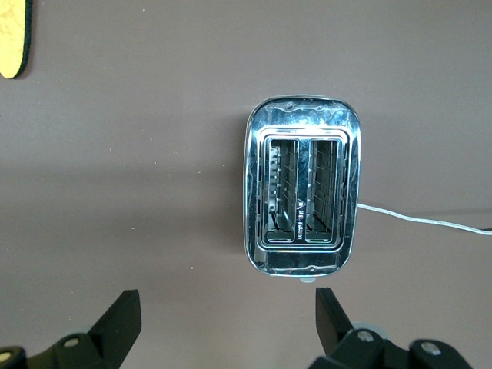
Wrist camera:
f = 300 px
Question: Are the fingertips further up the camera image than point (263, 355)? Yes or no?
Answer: Yes

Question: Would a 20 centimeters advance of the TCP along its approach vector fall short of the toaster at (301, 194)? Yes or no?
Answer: Yes

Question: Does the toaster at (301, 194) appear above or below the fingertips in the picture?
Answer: Above

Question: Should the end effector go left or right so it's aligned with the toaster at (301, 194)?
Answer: Right

